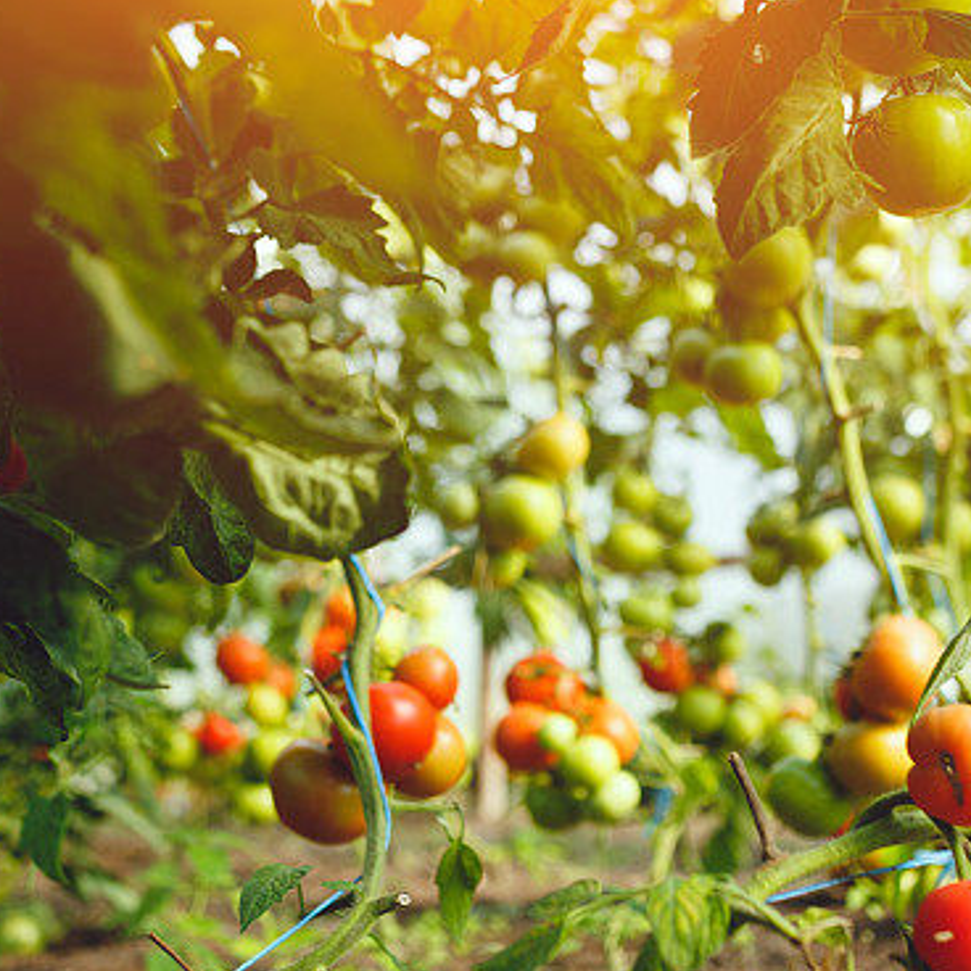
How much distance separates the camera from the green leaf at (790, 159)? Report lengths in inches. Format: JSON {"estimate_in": 27}
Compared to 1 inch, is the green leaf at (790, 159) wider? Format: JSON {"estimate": true}
